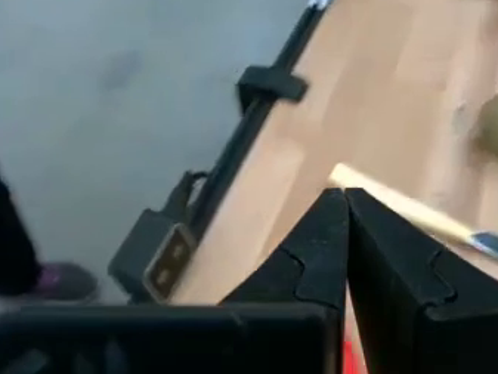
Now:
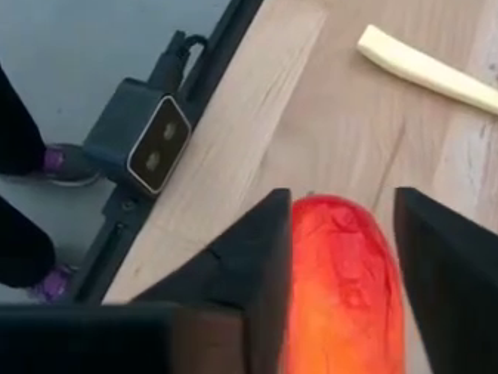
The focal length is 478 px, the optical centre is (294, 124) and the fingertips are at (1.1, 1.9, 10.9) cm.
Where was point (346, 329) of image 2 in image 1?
out of view
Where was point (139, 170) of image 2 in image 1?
[151, 285]
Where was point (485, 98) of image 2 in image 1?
[432, 221]
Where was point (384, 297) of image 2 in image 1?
out of view
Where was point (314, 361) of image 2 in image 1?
out of view
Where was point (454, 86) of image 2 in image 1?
[407, 211]
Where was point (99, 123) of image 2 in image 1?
[123, 246]
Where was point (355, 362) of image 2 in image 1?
out of view
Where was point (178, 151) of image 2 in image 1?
[182, 268]
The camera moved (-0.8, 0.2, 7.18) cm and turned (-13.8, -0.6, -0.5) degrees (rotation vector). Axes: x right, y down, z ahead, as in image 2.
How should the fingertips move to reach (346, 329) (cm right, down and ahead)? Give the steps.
In image 1: out of view, so can't triangulate
Depth ≈ 18.6 cm
Right of the camera = (x - centre x) × depth / focal length = (346 - 294) × 18.6 / 478 = 2.0 cm
Down from the camera = (y - centre y) × depth / focal length = (329 - 124) × 18.6 / 478 = 8.0 cm
Offset = (right, down, depth) - fingertips = (2.0, 8.0, 18.6) - (1.1, 1.9, 10.9) = (0.9, 6.1, 7.7) cm
Between the fingers? no
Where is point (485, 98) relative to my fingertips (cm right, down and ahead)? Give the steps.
In image 1: (432, 221)
Lens distortion: small
Corrected for the turn = (432, 221) rotated by (13.8, 0.6, 0.5) degrees = (434, 106)
Shift in x = 434 - 485 = -51 px
Pixels from centre = 434 - 294 = 140 px
Depth = (focal length × move right - pixels from centre × move ahead) / shift = (478 × (-0.8) - 140 × 7.18) / (-51) = (-382.4 - 1005.2) / (-51) = -1387.6 / (-51) = 27.2 cm
Right of the camera = (x - centre x) × depth / focal length = (485 - 294) × 27.2 / 478 = 10.9 cm
Down from the camera = (y - centre y) × depth / focal length = (98 - 124) × 27.2 / 478 = -1.5 cm
Offset = (right, down, depth) - fingertips = (10.9, -1.5, 27.2) - (1.1, 1.9, 10.9) = (9.8, -3.4, 16.3) cm
Between the fingers? no
